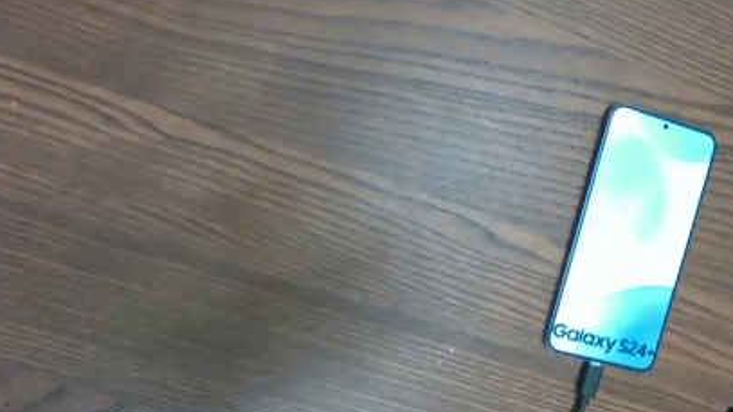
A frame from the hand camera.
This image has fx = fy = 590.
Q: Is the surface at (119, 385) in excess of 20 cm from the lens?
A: yep
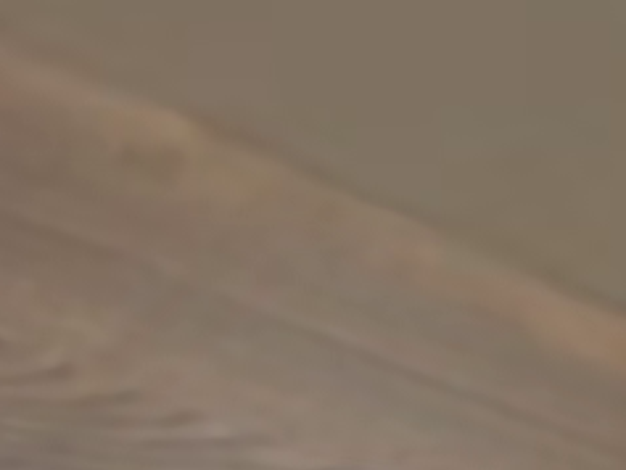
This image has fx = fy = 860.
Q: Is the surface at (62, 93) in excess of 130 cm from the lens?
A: nope
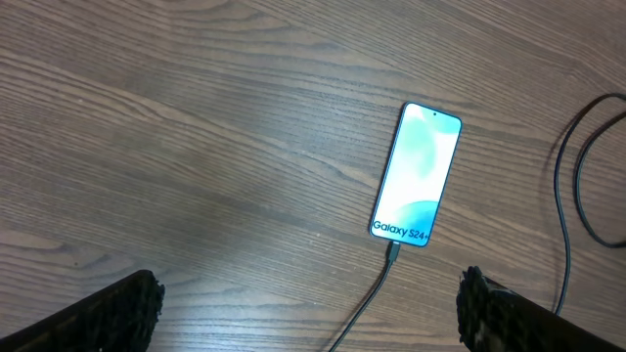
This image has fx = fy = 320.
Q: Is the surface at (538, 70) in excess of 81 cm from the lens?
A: nope
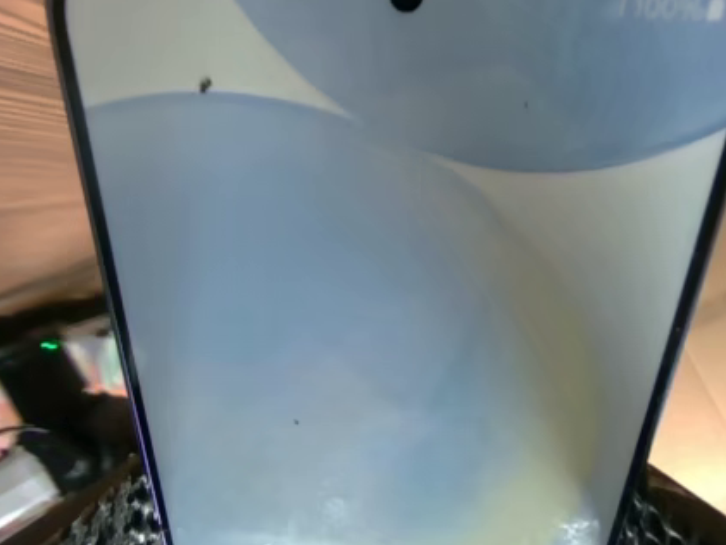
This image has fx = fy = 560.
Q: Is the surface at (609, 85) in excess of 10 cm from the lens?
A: nope
